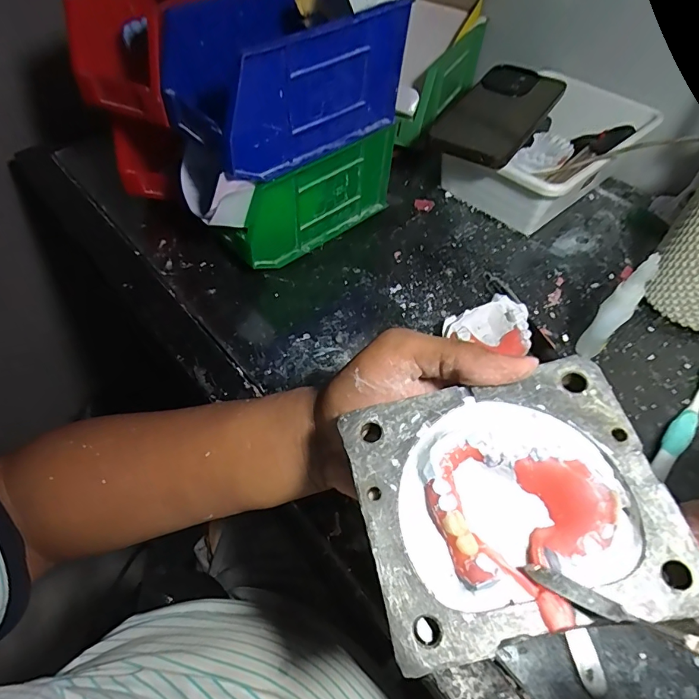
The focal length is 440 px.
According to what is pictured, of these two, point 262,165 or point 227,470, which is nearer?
point 227,470

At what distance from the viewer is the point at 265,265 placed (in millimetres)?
406

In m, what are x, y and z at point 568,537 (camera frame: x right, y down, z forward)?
(0.090, 0.079, 0.186)

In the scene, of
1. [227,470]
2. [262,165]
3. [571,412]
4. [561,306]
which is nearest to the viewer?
[571,412]

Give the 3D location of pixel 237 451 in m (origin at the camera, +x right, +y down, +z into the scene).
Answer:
(-0.069, 0.063, 0.260)

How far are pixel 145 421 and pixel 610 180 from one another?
1.708ft

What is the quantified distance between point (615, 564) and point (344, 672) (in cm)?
20.2

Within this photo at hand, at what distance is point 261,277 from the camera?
41.2cm

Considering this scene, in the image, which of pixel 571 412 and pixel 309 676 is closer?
pixel 571 412

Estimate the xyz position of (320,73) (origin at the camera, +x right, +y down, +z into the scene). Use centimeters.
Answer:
(-2.2, -19.1, 33.3)

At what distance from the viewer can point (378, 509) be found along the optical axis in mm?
198

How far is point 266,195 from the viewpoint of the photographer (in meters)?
0.361

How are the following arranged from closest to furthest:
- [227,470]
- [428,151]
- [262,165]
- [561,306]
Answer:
[227,470] → [262,165] → [561,306] → [428,151]

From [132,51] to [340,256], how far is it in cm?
23.8

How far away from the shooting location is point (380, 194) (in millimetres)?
465

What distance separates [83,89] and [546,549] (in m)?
0.477

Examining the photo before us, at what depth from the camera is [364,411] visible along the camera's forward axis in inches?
8.80

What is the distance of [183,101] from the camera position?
1.112 ft

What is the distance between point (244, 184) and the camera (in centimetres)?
34.3

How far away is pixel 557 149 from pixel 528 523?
1.414 feet

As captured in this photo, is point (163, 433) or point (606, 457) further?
point (163, 433)

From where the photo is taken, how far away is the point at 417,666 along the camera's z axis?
6.58 inches

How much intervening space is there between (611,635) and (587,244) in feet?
1.100
